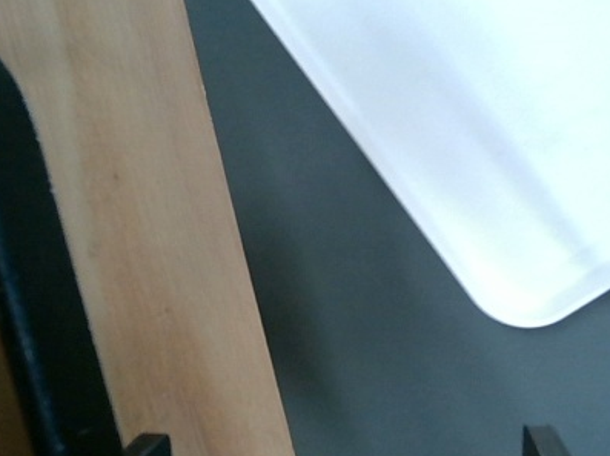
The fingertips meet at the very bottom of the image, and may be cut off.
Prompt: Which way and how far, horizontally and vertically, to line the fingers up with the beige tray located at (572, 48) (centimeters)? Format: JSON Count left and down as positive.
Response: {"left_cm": -10.8, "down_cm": -12.8}

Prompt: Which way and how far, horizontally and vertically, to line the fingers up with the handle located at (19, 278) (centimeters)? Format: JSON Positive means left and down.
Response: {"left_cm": 4.6, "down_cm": -5.4}

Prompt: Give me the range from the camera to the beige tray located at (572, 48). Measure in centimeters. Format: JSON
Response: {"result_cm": 30.3}

